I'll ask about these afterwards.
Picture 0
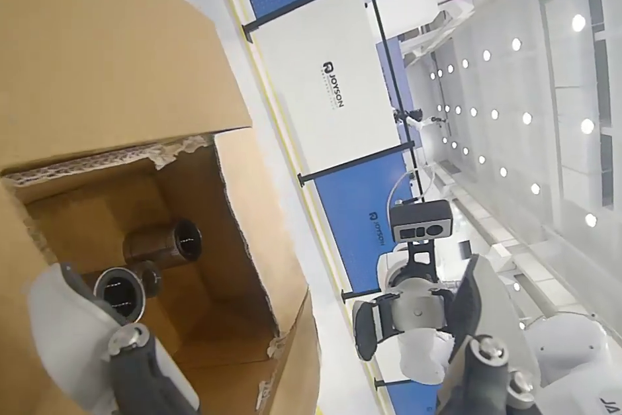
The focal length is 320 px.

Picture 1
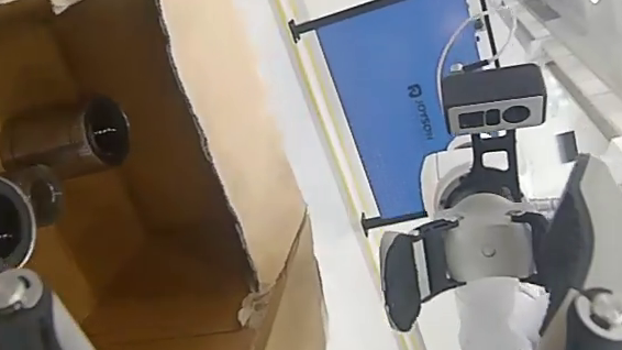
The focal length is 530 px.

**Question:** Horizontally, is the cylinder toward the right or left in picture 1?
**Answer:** left

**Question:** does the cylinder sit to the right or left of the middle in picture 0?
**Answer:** left

